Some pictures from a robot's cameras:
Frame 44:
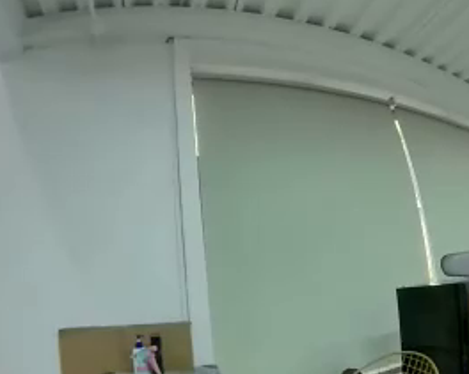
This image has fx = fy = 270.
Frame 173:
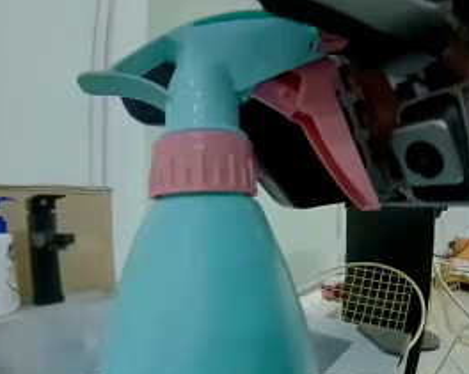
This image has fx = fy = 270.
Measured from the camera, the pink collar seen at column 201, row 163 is 0.07 meters away.
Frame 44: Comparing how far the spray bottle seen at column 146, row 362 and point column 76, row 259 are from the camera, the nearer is the spray bottle seen at column 146, row 362.
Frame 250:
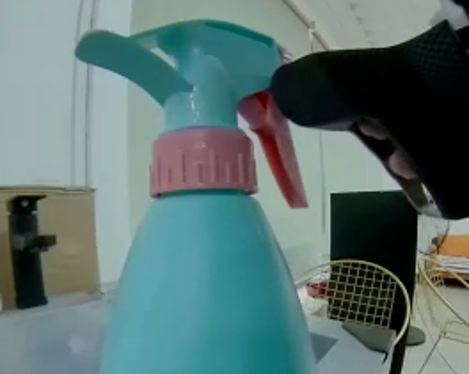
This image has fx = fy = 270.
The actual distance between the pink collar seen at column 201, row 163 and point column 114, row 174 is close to 0.61 meters.
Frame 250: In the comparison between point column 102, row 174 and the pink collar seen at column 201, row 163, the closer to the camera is the pink collar seen at column 201, row 163.
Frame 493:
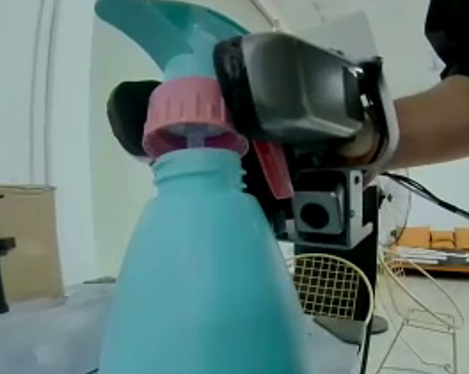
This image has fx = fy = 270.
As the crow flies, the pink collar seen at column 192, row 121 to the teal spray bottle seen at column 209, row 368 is 0.07 meters.
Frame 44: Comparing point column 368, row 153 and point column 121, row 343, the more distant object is point column 368, row 153.
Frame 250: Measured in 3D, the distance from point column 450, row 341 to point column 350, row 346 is 2.16 meters.
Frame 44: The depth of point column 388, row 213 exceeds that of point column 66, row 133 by 0.57 meters.
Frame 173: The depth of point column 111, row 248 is 0.55 meters.
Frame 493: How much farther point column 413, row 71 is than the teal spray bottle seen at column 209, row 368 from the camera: 2.64 meters.
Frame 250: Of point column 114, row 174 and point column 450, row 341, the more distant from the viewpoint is point column 450, row 341.
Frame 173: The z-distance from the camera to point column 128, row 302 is 0.06 meters.
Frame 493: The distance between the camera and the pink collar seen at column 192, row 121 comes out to 0.07 meters.
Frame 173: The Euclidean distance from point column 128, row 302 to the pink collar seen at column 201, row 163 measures 0.04 meters.
